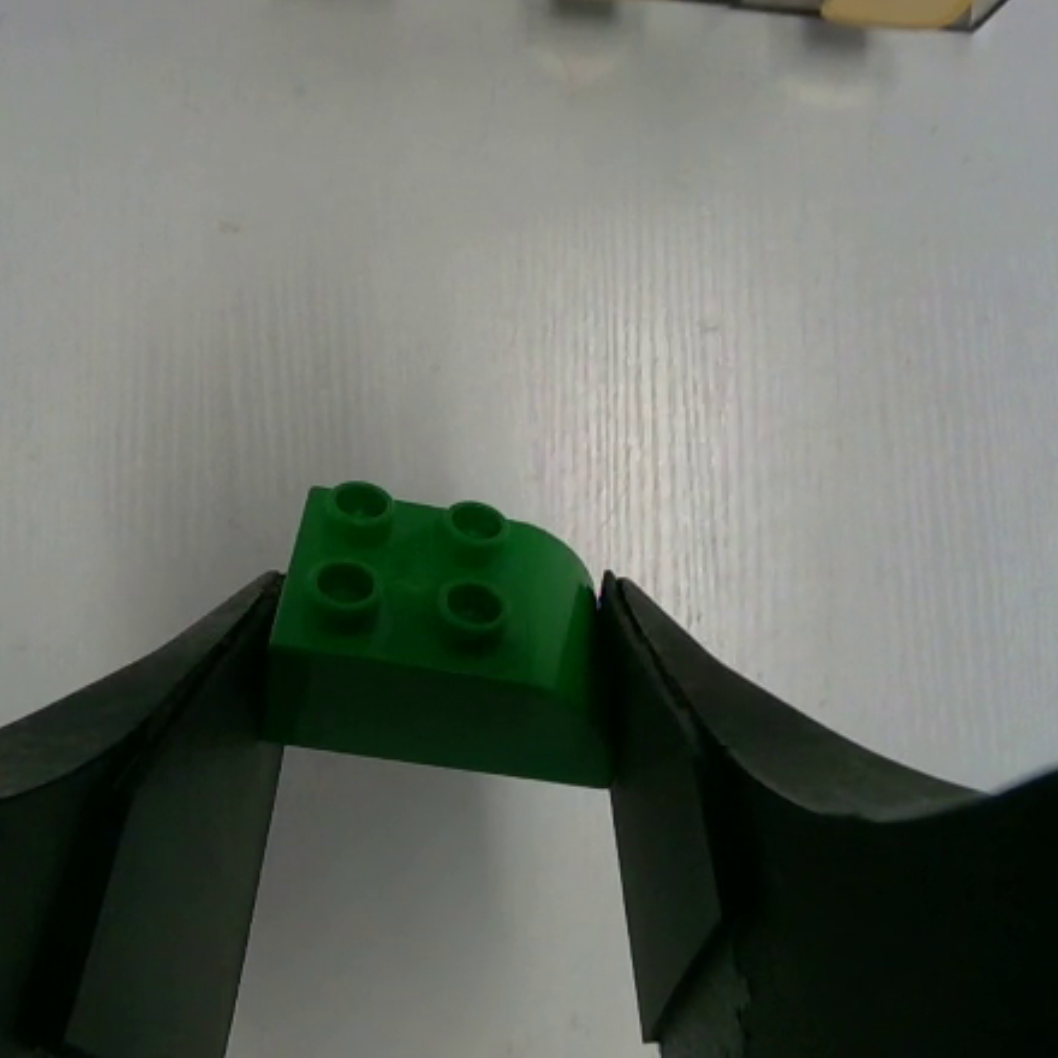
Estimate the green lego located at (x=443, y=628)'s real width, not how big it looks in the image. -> The green lego located at (x=443, y=628) is roughly 43 millimeters across.
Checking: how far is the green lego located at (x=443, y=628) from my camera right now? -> In camera coordinates, the green lego located at (x=443, y=628) has a depth of 117 millimeters.
